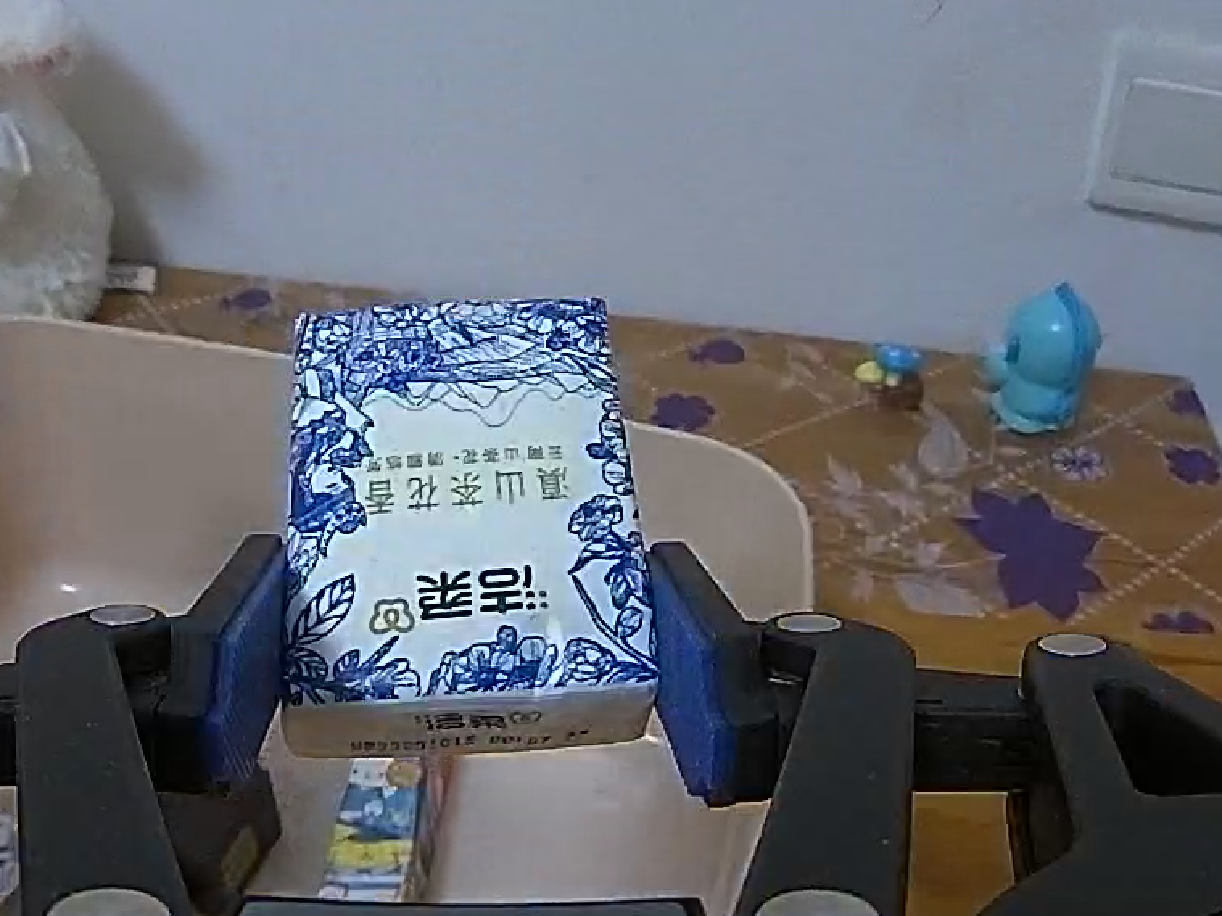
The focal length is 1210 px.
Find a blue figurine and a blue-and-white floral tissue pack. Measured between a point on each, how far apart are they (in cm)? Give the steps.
Blue figurine: pixel (1045, 351), depth: about 49.9 cm
Blue-and-white floral tissue pack: pixel (464, 561), depth: about 13.4 cm
Gap in the image plane: about 25.7 cm
Depth gap = 49.9 - 13.4 = 36.5 cm
Distance = sqrt(gap in the image plane^2 + depth gap^2) = sqrt(25.7^2 + 36.5^2) = 44.6 cm
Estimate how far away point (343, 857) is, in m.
0.32
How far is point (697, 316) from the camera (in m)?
0.62
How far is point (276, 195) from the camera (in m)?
0.64
